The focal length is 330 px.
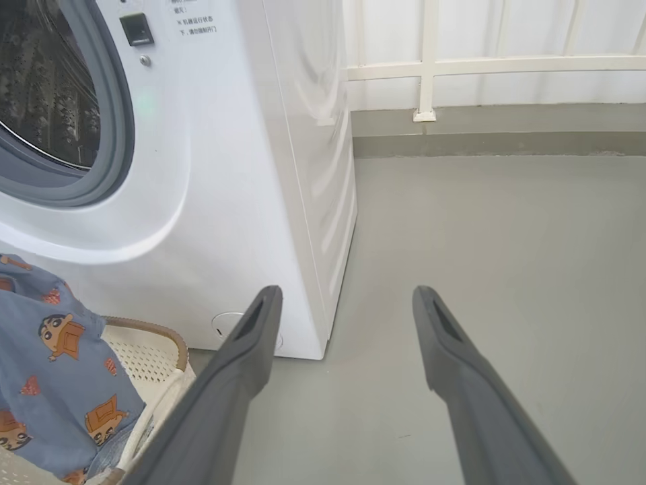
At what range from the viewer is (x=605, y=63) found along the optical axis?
85.3 centimetres

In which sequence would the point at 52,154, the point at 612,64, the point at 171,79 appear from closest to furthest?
the point at 171,79 < the point at 52,154 < the point at 612,64

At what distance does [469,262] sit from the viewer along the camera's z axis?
0.655 metres

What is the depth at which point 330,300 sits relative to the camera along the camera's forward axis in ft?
1.750

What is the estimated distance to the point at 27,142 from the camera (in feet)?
1.499

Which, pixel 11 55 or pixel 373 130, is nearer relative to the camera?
pixel 11 55

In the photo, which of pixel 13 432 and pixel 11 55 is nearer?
pixel 13 432

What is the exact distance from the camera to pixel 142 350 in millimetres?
494

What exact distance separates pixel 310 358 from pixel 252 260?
209mm

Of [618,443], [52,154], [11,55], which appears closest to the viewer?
[618,443]

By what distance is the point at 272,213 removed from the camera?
0.328m

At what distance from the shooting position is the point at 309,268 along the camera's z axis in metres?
0.405

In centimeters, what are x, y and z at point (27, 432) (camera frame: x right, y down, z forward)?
(-27.8, 17.9, 30.9)

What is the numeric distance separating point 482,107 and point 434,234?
663 millimetres

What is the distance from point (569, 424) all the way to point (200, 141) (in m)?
0.541

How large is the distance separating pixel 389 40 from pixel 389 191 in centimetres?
46.7

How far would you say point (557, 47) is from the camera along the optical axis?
2.962 ft

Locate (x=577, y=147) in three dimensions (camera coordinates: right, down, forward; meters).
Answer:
(0.743, -0.278, 0.931)

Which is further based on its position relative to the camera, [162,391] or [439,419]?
[439,419]

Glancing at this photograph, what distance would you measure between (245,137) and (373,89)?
96.3cm

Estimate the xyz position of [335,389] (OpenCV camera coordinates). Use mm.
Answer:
(18, 215, 489)

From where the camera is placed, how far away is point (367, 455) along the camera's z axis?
0.415 metres

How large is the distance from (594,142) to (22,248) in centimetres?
130.7
